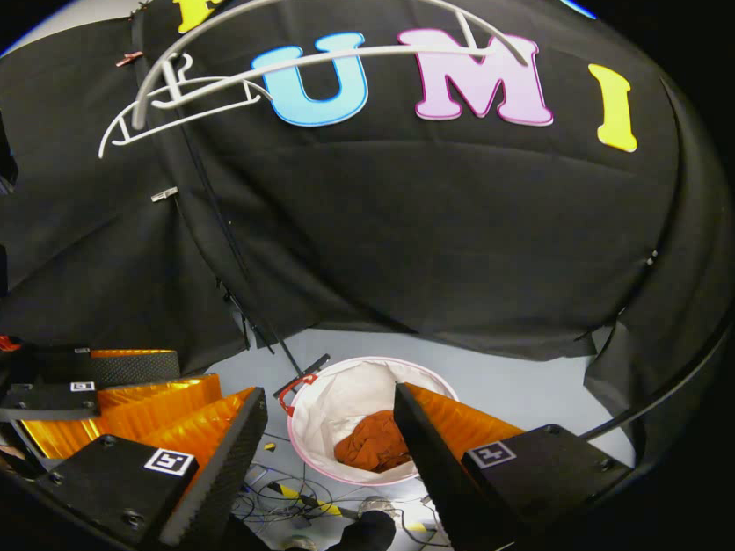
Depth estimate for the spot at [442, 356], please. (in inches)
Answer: 43.6 in
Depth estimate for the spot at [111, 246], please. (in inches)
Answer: 24.7 in
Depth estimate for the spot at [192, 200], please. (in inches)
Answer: 33.5 in
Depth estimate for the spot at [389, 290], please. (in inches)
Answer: 40.5 in
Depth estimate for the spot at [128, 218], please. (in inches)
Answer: 26.3 in
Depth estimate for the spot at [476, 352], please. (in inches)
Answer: 42.6 in
